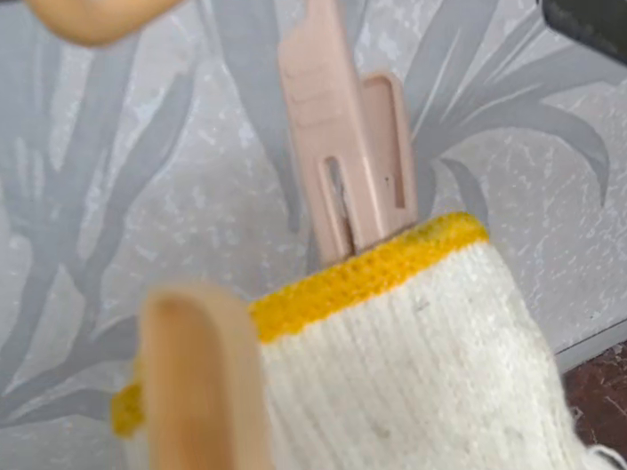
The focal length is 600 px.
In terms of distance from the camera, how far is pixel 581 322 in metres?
0.556

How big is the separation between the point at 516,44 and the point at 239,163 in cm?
19.6

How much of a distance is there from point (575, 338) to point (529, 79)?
27.9 cm

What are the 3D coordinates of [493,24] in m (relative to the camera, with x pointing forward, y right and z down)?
(0.378, 0.117, -0.125)

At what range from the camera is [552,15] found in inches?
4.51

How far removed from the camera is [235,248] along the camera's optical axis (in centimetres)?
38.5

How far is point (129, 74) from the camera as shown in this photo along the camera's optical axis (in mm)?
322

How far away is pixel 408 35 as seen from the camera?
0.361 meters

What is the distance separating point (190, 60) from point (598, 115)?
305mm

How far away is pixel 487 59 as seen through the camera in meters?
0.389

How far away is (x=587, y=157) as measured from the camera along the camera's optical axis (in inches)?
18.17

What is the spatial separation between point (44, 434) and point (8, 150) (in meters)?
0.170

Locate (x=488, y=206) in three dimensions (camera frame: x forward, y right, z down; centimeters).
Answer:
(44.6, 13.6, -2.0)

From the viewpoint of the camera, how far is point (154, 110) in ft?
1.096

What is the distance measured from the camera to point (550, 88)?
417 mm

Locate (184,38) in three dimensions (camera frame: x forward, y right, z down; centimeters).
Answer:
(32.3, -5.9, -8.9)
